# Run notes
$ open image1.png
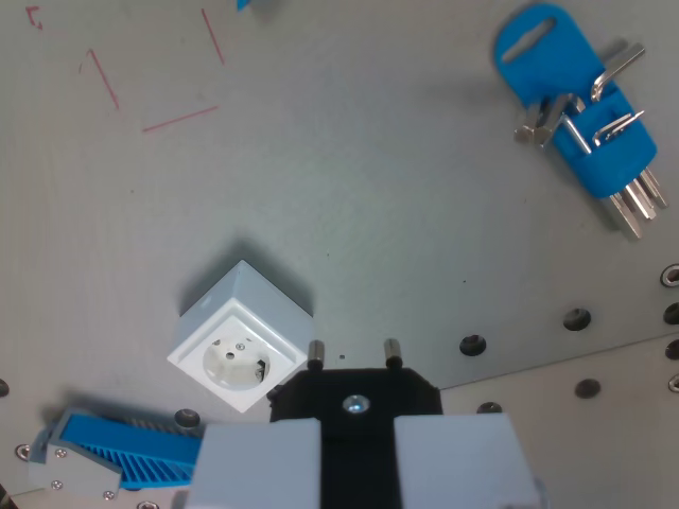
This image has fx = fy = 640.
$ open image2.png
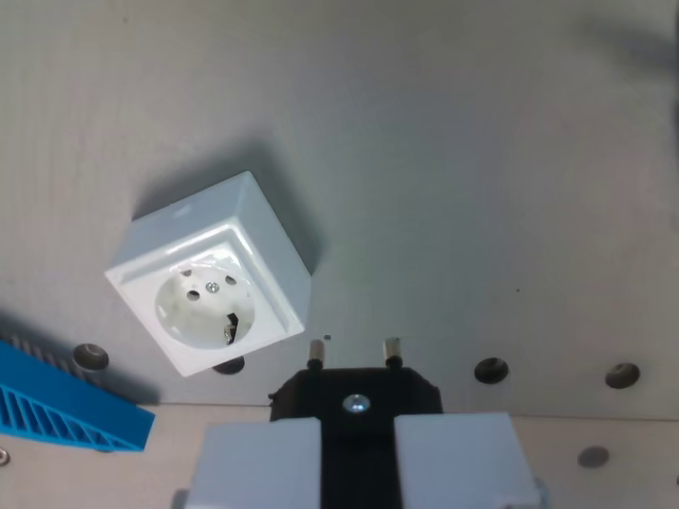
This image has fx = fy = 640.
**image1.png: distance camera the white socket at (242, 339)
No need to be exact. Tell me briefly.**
Roughly 16 inches.

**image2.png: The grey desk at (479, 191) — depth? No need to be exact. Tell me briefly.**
Roughly 12 inches.

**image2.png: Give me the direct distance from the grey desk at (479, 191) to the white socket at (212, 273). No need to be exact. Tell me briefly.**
It comes to 5 inches.

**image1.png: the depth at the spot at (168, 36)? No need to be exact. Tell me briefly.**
13 inches.

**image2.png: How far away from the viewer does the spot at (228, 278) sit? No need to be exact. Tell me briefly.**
Depth: 11 inches.

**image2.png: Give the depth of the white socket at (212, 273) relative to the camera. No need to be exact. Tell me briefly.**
Close to 11 inches.

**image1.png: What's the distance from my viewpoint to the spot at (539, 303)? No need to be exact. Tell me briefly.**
I'd estimate 17 inches.

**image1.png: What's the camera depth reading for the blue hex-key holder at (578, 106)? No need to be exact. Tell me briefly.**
Roughly 14 inches.

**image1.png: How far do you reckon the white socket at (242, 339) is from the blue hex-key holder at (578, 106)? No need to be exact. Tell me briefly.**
Estimated: 9 inches.

